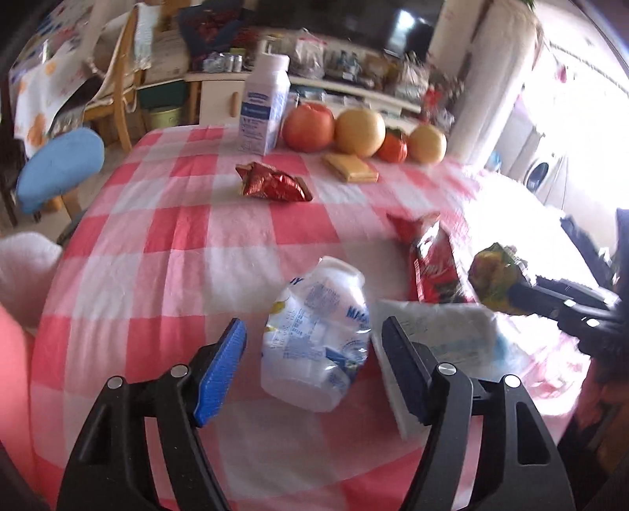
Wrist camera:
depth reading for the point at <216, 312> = 0.136 m
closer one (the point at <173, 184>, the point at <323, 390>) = the point at <323, 390>
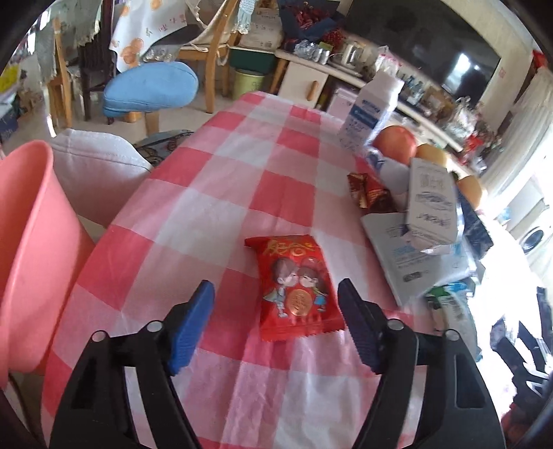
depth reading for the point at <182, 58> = 0.806 m
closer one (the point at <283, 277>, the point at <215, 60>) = the point at <283, 277>
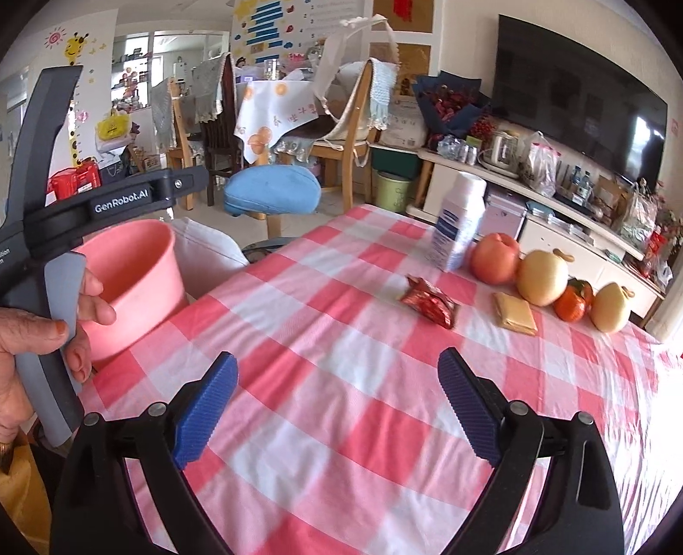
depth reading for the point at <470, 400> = 0.079 m
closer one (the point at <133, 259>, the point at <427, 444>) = the point at <427, 444>
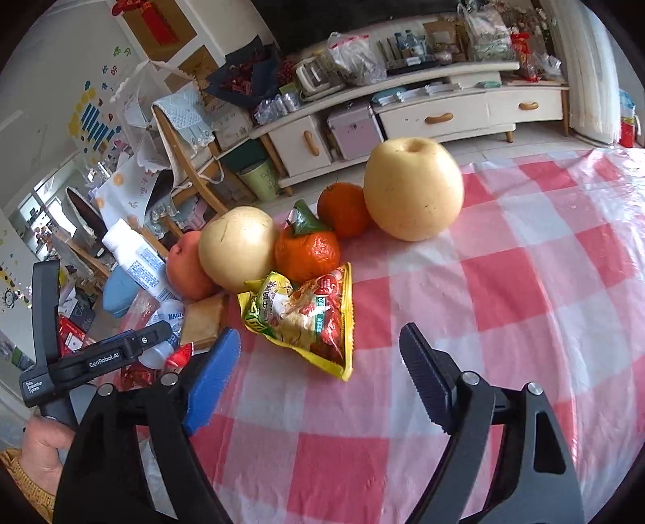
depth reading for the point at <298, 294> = 0.168 m
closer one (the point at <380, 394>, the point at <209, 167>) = the point at <380, 394>
